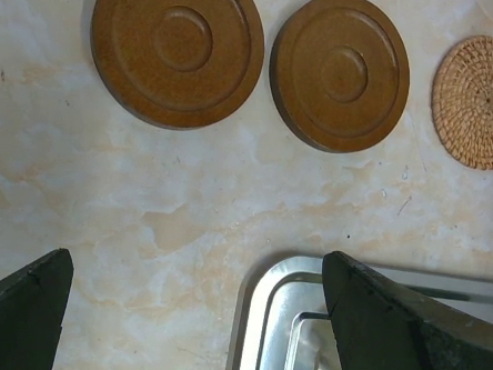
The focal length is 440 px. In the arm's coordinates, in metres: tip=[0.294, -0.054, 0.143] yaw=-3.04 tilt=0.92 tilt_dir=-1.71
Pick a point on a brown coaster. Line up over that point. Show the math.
Brown coaster: at (178, 29)
Where the gripper would land: (140, 241)
Offset right in the picture ≈ 0.022 m
Offset up in the picture ≈ 0.131 m
Picture right, in the arm's axes = (cos(yaw), sin(yaw)) = (cos(-3.04), sin(-3.04)) = (-0.995, -0.101)
Picture up, in the arm's axes = (-sin(yaw), cos(yaw)) = (0.101, -0.995)
Move = offset right * picture right + offset up * picture up = 0.022 * (-0.995, -0.101) + 0.131 * (0.101, -0.995) = (-0.009, -0.133) m
Goal = tip + move = (0.294, -0.054) + (-0.009, -0.133) = (0.285, -0.187) m
Length of the move = sqrt((-0.009)^2 + (-0.133)^2) = 0.133 m
Lined up to begin with (within 0.02 m)? 0.133 >= 0.02, so no
